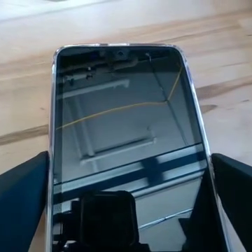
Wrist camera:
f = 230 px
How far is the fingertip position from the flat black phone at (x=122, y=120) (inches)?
About 0.9 inches
